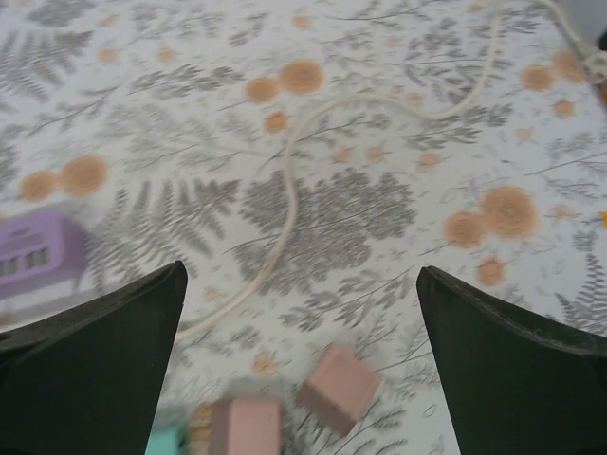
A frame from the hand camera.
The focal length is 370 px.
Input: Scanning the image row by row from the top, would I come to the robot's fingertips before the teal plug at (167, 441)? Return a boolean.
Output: true
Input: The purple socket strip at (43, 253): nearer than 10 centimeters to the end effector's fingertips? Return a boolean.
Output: false
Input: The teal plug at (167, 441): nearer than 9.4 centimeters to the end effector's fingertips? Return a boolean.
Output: false
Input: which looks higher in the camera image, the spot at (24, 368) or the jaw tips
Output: the jaw tips
